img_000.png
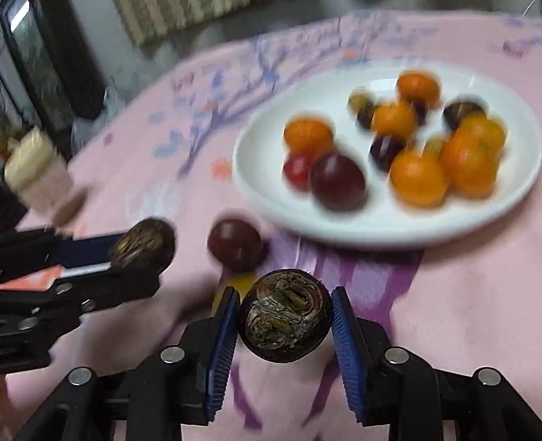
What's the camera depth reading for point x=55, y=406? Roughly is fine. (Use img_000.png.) approx. 5 cm
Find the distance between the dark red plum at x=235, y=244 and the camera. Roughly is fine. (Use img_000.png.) approx. 20 cm
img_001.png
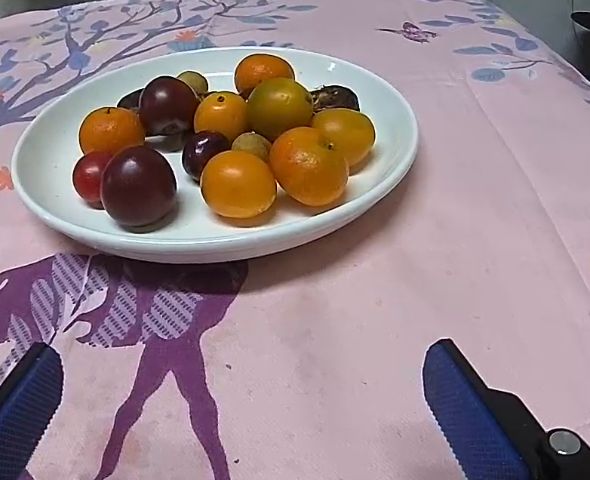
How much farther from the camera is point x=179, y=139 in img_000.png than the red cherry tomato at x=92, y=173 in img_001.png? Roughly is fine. 17 cm
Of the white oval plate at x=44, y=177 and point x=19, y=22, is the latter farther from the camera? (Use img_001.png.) yep
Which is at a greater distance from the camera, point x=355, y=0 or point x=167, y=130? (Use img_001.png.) point x=355, y=0
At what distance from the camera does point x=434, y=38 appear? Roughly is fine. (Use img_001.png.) approx. 47 cm
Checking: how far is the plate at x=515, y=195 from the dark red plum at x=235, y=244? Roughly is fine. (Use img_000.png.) approx. 17 cm
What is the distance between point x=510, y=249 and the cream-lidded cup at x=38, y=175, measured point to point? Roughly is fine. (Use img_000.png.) approx. 47 cm
